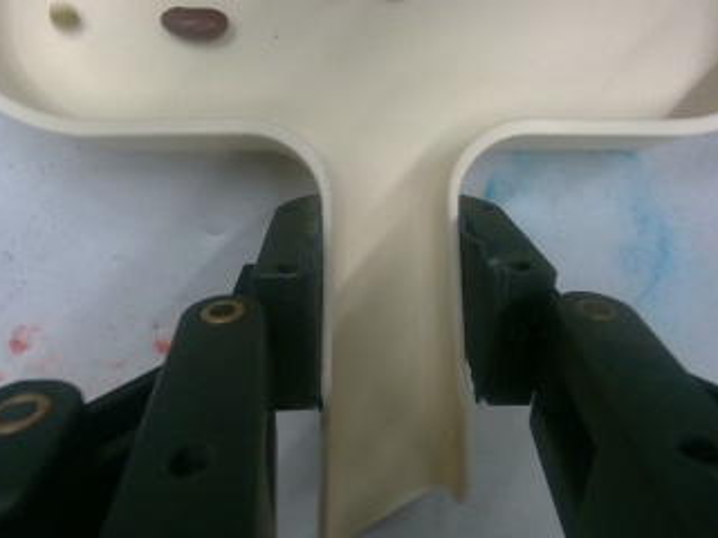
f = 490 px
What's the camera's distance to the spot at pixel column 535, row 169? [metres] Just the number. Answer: 0.112
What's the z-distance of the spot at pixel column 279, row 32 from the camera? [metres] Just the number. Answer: 0.102
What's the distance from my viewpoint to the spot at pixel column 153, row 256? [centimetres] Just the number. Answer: 11.0
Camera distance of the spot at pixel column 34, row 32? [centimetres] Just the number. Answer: 10.0
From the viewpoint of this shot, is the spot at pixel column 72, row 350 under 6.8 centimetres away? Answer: No
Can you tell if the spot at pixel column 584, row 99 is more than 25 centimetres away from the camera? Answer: No
